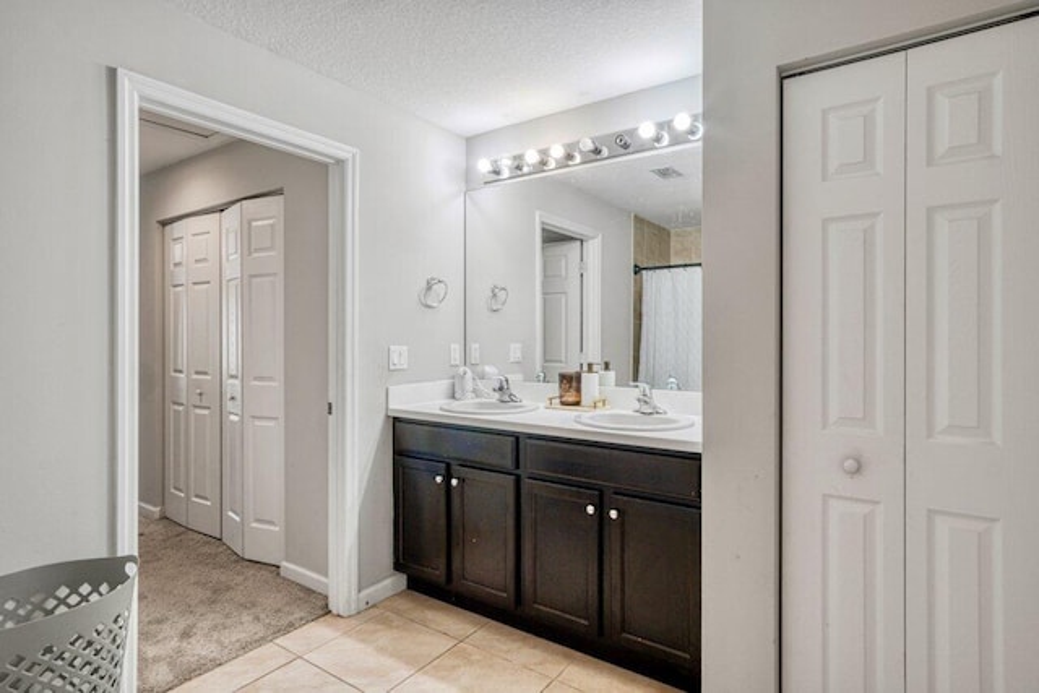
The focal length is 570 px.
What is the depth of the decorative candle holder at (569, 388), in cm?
290.0
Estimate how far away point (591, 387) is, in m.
2.814
